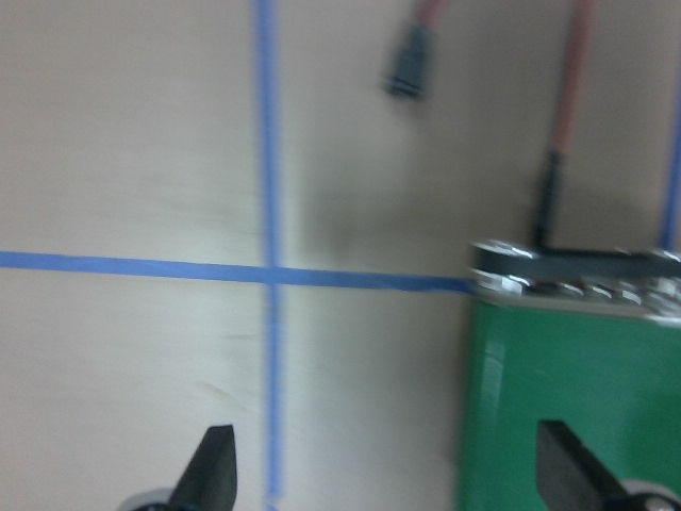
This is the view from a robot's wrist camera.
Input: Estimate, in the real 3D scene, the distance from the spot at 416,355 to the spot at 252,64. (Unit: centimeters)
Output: approximately 19.5 centimeters
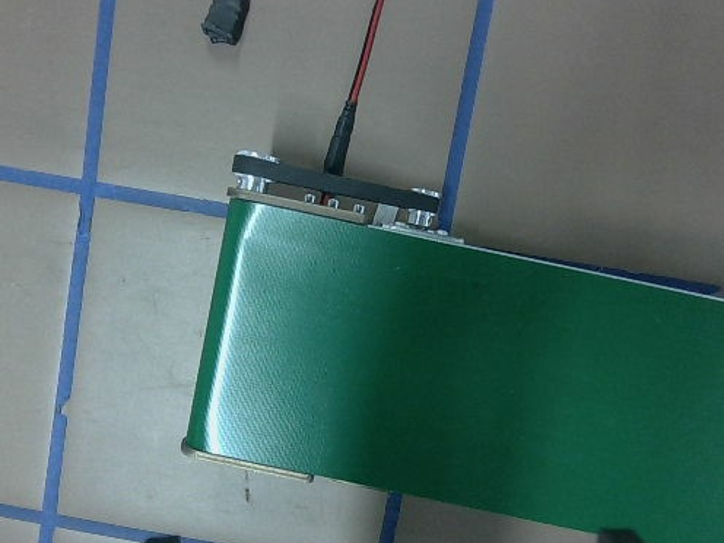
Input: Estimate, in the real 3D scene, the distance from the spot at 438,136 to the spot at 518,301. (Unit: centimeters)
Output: approximately 12.6 centimeters
